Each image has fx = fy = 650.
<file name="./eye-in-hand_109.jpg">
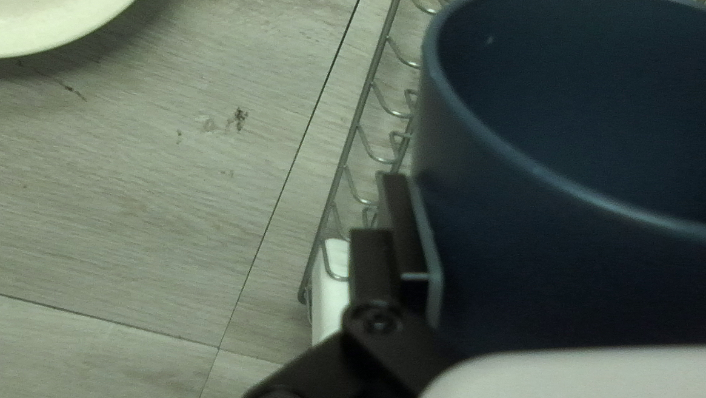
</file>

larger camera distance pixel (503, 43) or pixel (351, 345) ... pixel (503, 43)
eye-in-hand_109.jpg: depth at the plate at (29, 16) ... 33.5 cm
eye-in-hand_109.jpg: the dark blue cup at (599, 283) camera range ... 11.0 cm
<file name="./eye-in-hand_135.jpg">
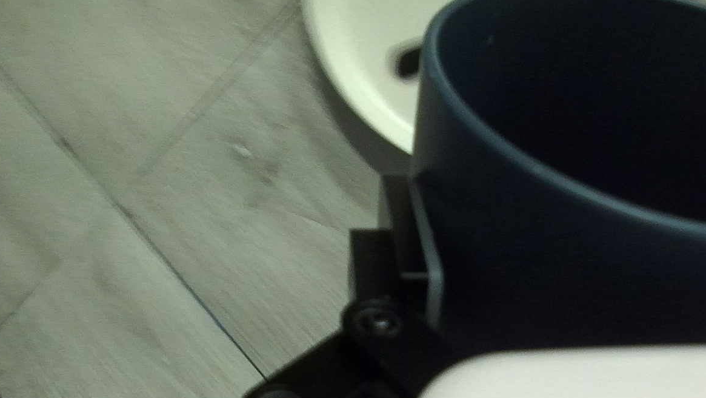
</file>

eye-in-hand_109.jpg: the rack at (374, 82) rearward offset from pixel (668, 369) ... 29.5 cm
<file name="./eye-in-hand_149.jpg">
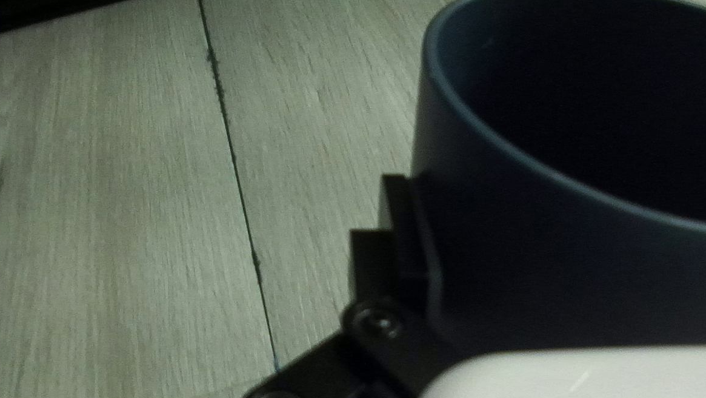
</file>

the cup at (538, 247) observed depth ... 11.2 cm
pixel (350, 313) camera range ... 10.9 cm
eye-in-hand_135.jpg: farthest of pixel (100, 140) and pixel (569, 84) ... pixel (100, 140)
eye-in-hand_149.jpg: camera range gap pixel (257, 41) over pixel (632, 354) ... 33.3 cm
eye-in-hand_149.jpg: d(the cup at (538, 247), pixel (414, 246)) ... 2.2 cm
